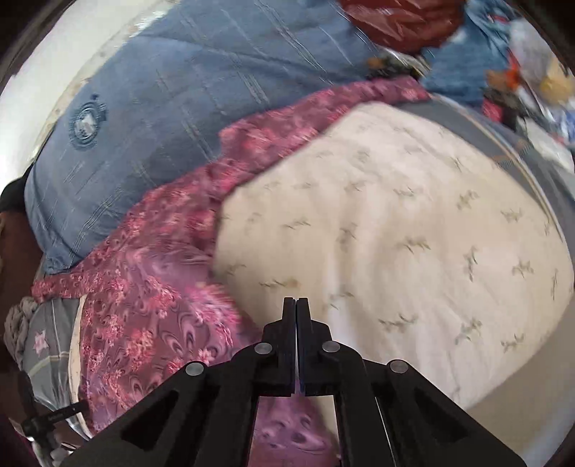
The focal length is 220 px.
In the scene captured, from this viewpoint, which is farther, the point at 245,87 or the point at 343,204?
the point at 245,87

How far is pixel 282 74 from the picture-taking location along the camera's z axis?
1.169ft

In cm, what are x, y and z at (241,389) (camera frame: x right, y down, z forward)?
(-1.5, 4.4, 5.5)

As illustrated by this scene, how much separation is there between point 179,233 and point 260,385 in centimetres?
23.0

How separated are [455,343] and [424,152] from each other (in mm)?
175

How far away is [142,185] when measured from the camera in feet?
1.31

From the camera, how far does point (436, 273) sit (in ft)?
0.40

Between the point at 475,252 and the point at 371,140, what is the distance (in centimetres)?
16.2

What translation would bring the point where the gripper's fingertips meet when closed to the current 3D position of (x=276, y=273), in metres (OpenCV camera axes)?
(-0.014, -0.013, 0.044)

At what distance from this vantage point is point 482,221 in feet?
0.40

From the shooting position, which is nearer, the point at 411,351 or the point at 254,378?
the point at 254,378

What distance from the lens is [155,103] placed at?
1.053 feet

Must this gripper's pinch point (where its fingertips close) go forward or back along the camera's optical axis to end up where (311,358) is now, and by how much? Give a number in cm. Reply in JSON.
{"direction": "back", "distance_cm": 5.6}

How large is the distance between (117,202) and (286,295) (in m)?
0.49

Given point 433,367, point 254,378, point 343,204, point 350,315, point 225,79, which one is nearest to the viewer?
point 254,378

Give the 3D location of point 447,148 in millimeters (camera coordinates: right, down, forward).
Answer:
(159, -97, 169)

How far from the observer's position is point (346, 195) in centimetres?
18.6

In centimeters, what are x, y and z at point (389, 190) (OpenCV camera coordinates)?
(8.2, -4.5, 17.2)

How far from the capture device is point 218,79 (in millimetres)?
331

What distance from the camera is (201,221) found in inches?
9.56

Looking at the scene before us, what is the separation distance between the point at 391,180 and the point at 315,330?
148mm

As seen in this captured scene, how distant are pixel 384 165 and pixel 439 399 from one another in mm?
195

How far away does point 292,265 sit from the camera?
6.71 inches

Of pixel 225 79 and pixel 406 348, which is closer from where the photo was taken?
pixel 406 348

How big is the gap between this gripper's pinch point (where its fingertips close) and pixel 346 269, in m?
0.05

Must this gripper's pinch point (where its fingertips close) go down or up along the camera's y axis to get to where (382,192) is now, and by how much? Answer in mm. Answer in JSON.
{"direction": "up", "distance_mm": 80}

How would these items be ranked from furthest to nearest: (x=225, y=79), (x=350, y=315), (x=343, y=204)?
(x=225, y=79), (x=343, y=204), (x=350, y=315)
